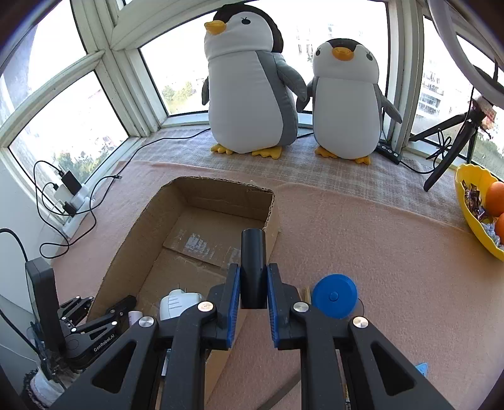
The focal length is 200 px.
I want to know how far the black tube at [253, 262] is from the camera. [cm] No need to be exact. about 11 cm
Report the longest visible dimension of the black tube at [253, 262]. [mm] about 51 mm
